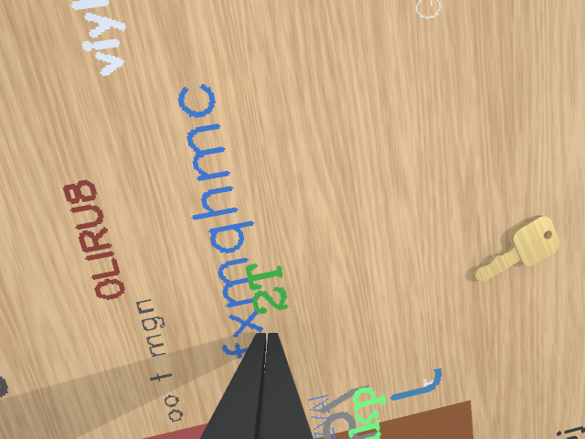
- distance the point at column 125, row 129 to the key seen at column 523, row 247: 6.9 in
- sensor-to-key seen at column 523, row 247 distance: 6.0 in
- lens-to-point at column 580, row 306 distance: 6.5 in
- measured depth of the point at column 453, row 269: 6.0 in
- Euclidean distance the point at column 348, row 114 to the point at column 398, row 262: 2.7 in
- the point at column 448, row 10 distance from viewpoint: 5.2 in
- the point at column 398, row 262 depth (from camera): 5.9 in
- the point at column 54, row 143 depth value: 4.9 in
